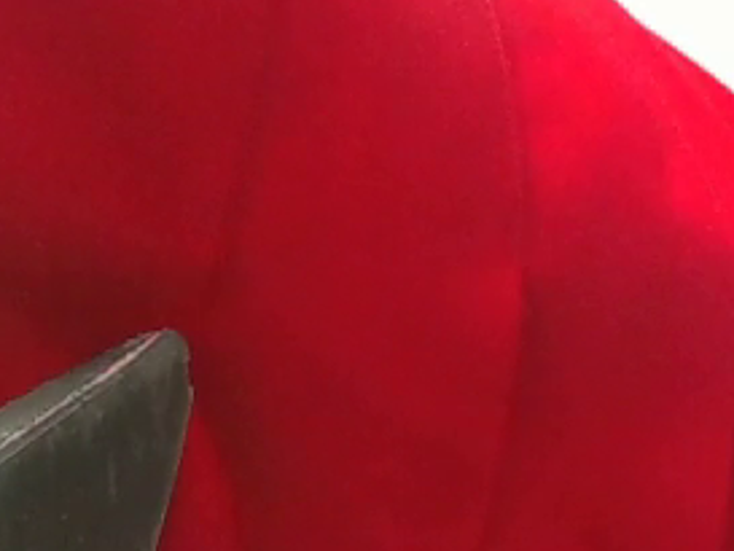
How far apart, point to point, are the surface at [25, 426] and the surface at [310, 315]?

5.5 cm.

What's the depth to the surface at [686, 28]?

75.6 cm.

what is distance of the surface at [12, 310] to the camera

14.3 cm.

Where along the depth axis is the surface at [310, 315], counting from the camera?

16.0 cm.

Tell me which of the surface at [25, 426] and the surface at [377, 92] is more distant from the lens.

The surface at [377, 92].

Is the surface at [240, 426] less than 7 cm from the camera? Yes or no?

No.

What depth does the camera see the surface at [512, 326] at?

17.0 cm.

Estimate the distance that separates the surface at [512, 326] and the surface at [240, 426].

4.5 cm.

